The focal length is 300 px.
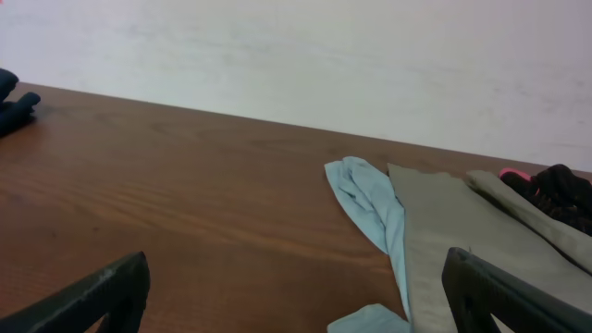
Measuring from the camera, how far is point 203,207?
0.374m

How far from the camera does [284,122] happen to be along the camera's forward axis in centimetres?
62.1

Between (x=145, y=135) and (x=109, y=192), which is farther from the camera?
(x=145, y=135)

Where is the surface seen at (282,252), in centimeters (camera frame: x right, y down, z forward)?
(-1.2, 9.4, 32.6)

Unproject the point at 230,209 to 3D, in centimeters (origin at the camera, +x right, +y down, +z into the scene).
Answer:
(-7.8, 5.5, 37.6)

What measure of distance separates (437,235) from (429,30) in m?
0.357

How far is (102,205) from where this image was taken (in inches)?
14.00

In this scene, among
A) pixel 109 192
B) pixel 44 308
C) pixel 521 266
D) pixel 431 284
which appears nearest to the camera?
pixel 44 308

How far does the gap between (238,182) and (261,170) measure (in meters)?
0.048

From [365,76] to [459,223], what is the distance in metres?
0.310

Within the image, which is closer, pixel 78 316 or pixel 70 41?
pixel 78 316

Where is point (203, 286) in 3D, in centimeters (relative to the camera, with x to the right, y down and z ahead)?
(-8.3, 11.3, 27.8)

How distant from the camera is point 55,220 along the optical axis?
32.7 centimetres

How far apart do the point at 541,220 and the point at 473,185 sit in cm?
10.9

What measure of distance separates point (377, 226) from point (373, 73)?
31.0 cm

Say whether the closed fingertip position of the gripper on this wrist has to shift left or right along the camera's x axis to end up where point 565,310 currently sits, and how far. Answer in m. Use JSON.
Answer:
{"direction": "right", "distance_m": 0.055}

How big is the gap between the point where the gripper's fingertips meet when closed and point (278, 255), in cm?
23.4

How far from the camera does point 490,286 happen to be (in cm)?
7.2

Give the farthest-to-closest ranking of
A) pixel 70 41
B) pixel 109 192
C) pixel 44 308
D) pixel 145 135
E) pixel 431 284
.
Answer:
pixel 70 41 > pixel 145 135 > pixel 109 192 > pixel 431 284 > pixel 44 308

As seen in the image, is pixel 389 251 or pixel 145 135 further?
pixel 145 135

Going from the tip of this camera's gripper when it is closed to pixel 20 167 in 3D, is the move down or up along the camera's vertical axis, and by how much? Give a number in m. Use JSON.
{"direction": "up", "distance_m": 0.031}

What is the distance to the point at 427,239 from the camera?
327mm

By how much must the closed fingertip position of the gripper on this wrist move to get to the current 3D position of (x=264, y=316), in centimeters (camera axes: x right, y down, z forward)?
(-2.5, 9.7, 16.5)

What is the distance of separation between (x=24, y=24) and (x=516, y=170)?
0.980m

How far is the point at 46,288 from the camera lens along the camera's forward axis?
260 mm

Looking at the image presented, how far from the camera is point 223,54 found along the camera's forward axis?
1.890ft

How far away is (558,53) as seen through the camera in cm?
49.0
